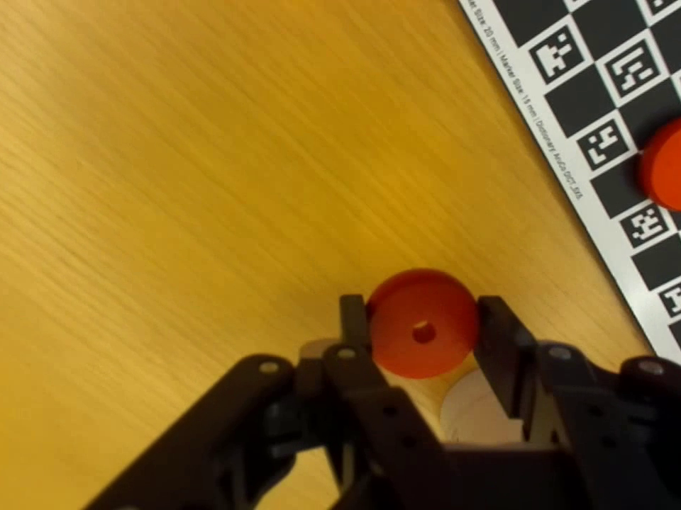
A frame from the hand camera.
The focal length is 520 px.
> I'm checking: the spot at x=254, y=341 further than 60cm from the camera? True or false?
False.
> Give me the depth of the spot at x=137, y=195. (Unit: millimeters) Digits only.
218
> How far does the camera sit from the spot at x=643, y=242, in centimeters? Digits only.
21.9
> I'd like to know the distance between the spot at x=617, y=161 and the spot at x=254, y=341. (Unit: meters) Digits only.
0.172
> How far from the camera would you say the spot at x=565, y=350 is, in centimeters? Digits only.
12.8
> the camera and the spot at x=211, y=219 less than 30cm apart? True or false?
True.
